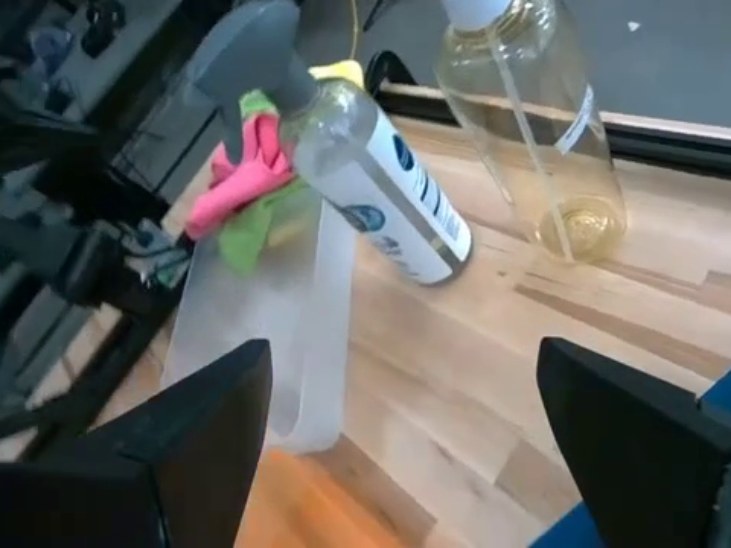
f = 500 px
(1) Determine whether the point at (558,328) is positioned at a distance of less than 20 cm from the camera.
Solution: No
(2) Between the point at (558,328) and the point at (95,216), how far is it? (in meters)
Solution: About 0.802 m.
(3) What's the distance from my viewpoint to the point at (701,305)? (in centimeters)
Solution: The depth is 33.3 cm.
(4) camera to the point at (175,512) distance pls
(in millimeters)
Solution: It's roughly 64 mm from the lens.
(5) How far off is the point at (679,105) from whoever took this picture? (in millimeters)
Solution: Somewhere near 1426 mm.
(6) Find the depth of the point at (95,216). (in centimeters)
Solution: 86.5 cm, roughly.
